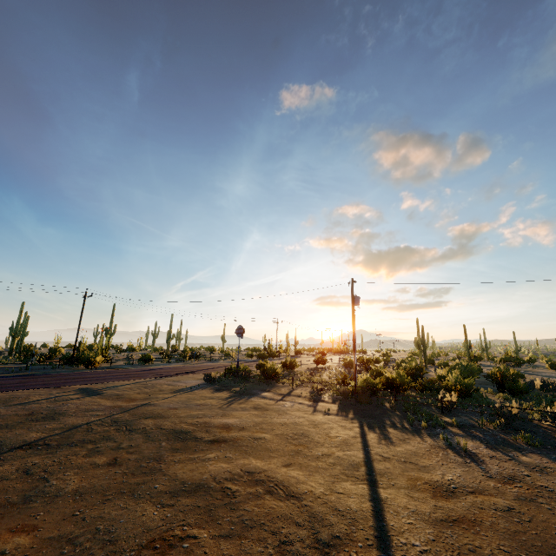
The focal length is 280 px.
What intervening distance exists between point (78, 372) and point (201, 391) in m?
15.2

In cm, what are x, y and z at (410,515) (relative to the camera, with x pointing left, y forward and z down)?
(-283, 594, 508)

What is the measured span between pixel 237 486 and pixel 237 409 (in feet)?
25.1

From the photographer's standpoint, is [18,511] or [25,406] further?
[25,406]

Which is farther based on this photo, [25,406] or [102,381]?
[102,381]

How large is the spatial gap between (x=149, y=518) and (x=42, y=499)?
2.72 m

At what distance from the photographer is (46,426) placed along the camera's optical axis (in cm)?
1059

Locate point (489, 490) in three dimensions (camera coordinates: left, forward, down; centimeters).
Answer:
(-549, 721, 551)

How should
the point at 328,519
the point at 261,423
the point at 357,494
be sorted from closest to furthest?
the point at 328,519, the point at 357,494, the point at 261,423

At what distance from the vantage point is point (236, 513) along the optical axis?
5.79 m

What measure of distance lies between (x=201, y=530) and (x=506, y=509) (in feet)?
22.2

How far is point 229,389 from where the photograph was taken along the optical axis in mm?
19703

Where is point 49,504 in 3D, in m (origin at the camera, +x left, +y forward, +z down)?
(4.91, 5.98, 4.87)

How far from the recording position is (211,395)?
1717cm

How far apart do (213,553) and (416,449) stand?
804 centimetres

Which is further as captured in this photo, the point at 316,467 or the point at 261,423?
the point at 261,423

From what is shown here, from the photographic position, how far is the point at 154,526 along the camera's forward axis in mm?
5328

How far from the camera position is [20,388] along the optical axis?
54.3ft

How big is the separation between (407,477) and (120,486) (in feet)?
24.6

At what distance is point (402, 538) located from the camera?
521 centimetres

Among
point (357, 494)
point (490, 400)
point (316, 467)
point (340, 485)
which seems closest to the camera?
point (357, 494)

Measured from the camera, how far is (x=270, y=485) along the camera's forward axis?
22.9ft

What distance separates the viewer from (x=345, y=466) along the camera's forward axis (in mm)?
8234
